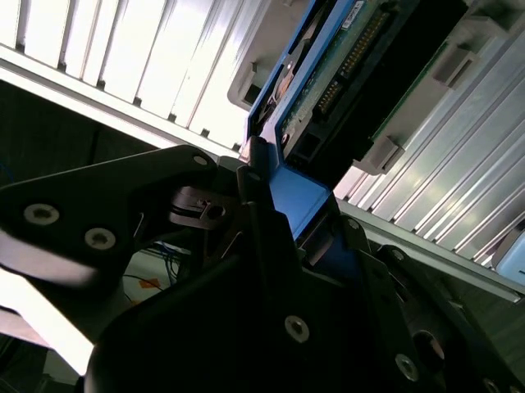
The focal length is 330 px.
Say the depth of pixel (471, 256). ~48.2 cm
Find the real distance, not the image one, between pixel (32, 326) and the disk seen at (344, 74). ~11.9 cm
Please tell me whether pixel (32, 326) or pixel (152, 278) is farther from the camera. Pixel (152, 278)
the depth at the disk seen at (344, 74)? ~11.9 cm
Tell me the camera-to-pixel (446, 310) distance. ~10.0 cm
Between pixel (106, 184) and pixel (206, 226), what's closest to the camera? Pixel (106, 184)
